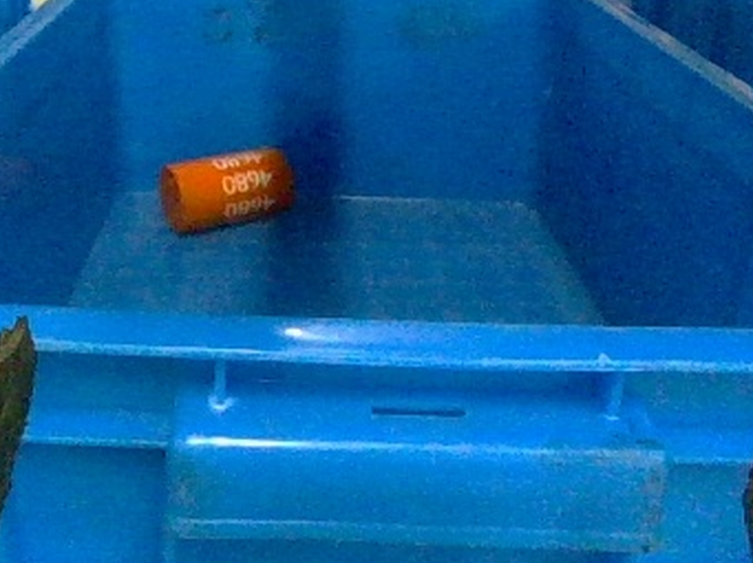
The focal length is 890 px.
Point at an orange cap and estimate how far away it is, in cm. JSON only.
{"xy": [224, 190], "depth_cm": 56.5}
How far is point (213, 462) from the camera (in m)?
0.181
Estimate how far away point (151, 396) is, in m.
0.188
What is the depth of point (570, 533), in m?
0.188
